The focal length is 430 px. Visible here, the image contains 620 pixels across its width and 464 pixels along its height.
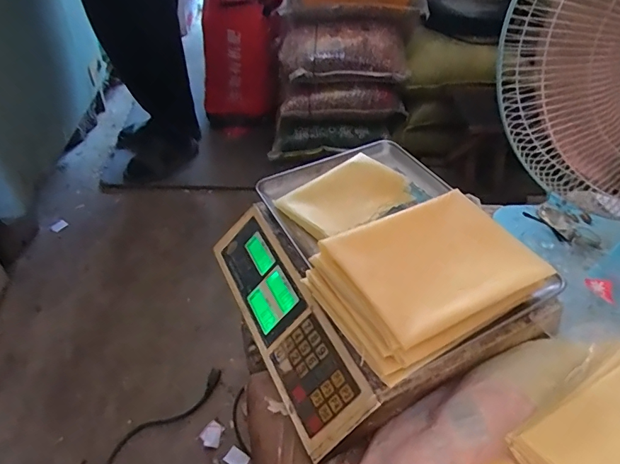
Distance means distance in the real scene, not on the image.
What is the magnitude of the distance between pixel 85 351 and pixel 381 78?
119.6cm

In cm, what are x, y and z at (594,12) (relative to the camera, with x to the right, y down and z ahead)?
(30.2, -23.3, 45.7)

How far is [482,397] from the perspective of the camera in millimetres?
441

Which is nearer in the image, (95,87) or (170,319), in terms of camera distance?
(170,319)

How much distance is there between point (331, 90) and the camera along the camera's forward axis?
1.488 meters

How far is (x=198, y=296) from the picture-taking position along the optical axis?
1.136 m

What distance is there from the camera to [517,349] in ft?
1.619

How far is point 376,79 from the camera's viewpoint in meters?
1.465

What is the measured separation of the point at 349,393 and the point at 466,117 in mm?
1378

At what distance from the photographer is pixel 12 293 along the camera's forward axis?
1132 millimetres

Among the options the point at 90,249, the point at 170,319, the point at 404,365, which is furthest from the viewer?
the point at 90,249

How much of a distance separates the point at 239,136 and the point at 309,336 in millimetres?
1288

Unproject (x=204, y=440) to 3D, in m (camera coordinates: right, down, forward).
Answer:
(-0.216, 0.425, 0.879)

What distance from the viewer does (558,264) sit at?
1.650 feet

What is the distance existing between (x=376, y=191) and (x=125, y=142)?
1266mm

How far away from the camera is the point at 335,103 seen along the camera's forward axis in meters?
1.483

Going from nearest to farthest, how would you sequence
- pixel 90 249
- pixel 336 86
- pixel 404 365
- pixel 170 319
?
1. pixel 404 365
2. pixel 170 319
3. pixel 90 249
4. pixel 336 86

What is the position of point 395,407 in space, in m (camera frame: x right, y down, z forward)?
(0.085, 0.175, 0.432)

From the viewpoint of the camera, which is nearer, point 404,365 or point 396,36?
point 404,365

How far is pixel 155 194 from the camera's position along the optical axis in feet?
4.886

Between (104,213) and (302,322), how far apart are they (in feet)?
3.740

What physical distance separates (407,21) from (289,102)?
0.496 meters
